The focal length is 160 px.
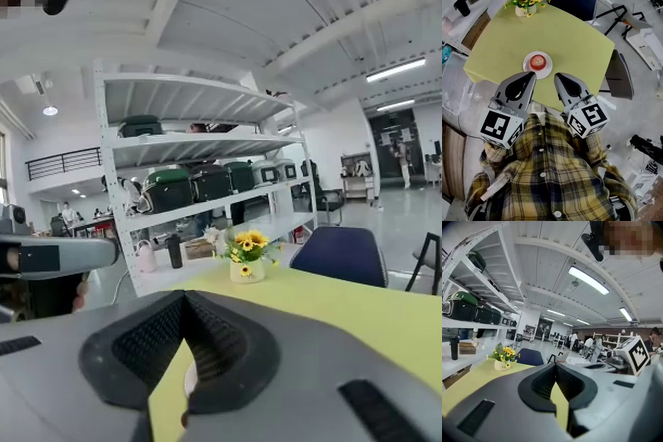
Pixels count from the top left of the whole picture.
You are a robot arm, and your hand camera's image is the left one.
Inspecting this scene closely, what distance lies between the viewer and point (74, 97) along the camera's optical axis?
10.470 feet

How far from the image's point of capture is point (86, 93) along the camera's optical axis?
3.308 meters

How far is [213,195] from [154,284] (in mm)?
674

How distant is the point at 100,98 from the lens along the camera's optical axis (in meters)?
0.561

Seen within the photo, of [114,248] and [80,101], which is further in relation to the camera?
[80,101]

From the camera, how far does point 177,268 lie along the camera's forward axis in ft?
3.244

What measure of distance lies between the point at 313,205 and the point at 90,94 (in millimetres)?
6807

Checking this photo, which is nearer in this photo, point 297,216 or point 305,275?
point 305,275

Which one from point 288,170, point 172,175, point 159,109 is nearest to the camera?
point 172,175

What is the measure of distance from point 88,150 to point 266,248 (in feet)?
22.632

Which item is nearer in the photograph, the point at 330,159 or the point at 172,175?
the point at 172,175

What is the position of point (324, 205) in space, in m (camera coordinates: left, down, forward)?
(-1.896, -0.253, 2.883)

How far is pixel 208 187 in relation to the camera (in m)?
1.075

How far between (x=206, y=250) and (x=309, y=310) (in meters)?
0.800

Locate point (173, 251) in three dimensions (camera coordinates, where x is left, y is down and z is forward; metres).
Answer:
(0.288, 0.190, 0.970)

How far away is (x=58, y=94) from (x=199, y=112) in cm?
577.1

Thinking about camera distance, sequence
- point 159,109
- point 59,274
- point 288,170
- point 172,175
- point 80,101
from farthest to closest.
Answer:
point 80,101 > point 288,170 > point 159,109 > point 172,175 > point 59,274

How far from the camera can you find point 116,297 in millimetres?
1333

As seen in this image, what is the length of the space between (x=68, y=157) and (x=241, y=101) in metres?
6.473

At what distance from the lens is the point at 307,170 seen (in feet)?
5.913

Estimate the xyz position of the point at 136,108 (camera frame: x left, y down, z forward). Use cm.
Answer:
(62.6, -89.4, 99.9)

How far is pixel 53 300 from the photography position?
100 millimetres

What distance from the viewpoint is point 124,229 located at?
69.8 centimetres
